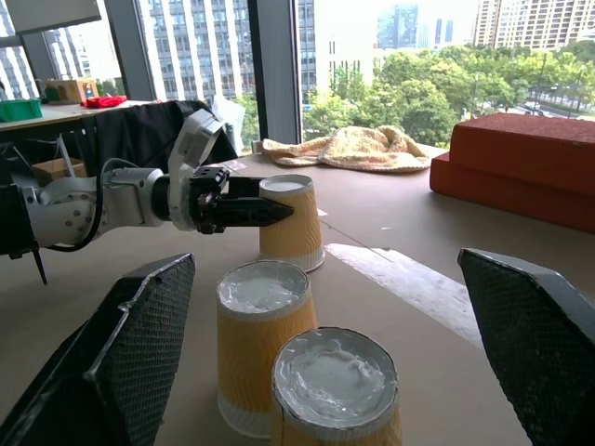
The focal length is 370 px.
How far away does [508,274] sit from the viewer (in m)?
0.078

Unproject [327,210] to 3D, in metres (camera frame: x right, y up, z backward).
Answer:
(0.045, 0.017, -0.480)

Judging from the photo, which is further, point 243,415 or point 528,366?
point 243,415

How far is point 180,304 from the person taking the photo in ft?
0.292

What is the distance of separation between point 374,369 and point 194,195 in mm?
240

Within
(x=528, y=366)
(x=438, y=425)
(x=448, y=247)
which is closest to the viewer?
(x=528, y=366)

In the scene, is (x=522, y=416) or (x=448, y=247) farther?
(x=448, y=247)

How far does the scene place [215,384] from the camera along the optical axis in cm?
24.5

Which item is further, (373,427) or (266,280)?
(266,280)

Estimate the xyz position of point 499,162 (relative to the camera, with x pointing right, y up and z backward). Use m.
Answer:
(0.240, 0.071, -0.424)

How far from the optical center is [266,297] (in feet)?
0.655

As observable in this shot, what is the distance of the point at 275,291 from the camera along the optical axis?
20.5 centimetres

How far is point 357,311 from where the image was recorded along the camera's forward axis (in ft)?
0.986

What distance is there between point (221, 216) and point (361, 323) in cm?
15.0

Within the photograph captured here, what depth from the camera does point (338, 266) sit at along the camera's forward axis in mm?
362

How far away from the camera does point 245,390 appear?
0.199 m

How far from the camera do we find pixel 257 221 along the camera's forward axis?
0.325 meters

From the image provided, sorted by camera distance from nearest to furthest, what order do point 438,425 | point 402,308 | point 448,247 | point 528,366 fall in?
1. point 528,366
2. point 438,425
3. point 402,308
4. point 448,247

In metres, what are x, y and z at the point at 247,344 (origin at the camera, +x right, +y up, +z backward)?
(-0.023, -0.062, -0.190)

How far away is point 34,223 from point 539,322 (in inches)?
14.42

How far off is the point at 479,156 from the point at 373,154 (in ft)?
0.722

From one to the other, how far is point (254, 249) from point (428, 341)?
0.204 meters

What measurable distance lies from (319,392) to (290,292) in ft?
0.229
